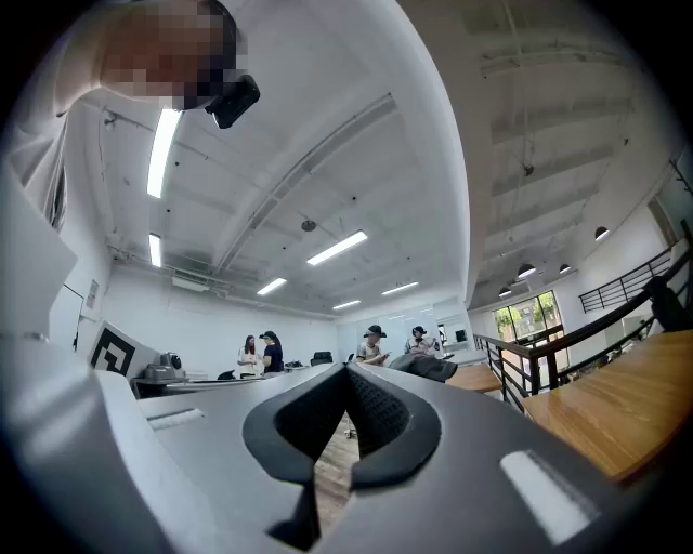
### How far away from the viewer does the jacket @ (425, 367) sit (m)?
0.49

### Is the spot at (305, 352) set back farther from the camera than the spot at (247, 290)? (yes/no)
yes

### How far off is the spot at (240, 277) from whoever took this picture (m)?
4.39

